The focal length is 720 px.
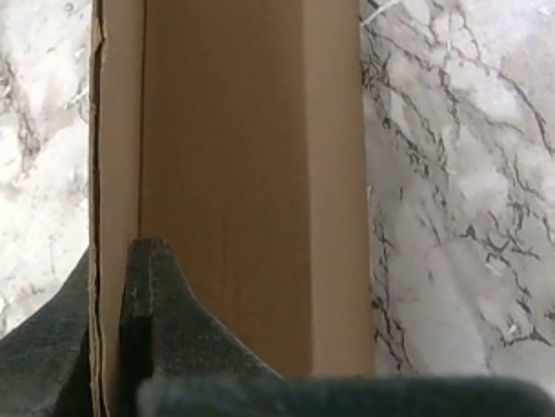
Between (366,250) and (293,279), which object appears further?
(366,250)

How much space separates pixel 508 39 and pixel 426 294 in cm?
10.4

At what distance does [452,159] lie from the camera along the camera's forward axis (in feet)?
0.947

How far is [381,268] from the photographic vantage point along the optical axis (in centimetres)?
29.0

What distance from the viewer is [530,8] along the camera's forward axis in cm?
29.0

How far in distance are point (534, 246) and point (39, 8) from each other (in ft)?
0.923

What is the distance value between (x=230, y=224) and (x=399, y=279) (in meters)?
0.104

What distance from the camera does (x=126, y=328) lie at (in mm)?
98

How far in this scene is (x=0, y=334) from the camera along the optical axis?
350 mm

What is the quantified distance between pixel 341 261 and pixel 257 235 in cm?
4.4

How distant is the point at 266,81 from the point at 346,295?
0.076 m

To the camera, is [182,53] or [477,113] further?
[477,113]

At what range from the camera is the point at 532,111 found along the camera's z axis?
282 mm

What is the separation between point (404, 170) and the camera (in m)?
0.294

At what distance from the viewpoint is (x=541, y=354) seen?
0.265 meters

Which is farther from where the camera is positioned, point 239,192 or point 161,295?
point 239,192

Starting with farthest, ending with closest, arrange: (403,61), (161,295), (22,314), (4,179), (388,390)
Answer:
1. (4,179)
2. (22,314)
3. (403,61)
4. (161,295)
5. (388,390)

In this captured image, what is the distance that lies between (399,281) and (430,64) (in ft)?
0.289

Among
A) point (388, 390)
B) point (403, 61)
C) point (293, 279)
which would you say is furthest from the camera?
point (403, 61)

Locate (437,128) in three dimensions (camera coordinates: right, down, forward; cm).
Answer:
(6.2, -3.2, 29.3)

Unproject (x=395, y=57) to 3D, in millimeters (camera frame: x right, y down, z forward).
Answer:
(48, -63, 305)

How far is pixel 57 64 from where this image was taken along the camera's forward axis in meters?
0.372

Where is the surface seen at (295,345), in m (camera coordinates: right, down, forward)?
(0.004, 0.036, 0.197)
